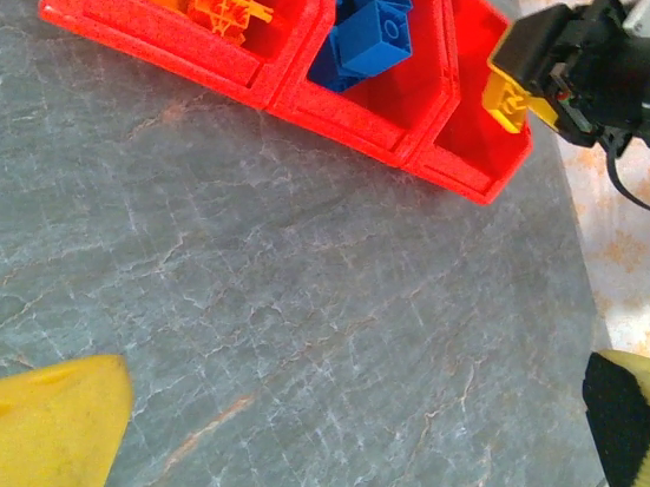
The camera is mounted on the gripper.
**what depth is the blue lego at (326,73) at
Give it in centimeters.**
33.3 cm.

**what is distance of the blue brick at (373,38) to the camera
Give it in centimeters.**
30.1 cm.

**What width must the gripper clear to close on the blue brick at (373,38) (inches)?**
1.9 in.

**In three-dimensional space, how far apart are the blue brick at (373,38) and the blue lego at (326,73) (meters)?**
0.048 m.

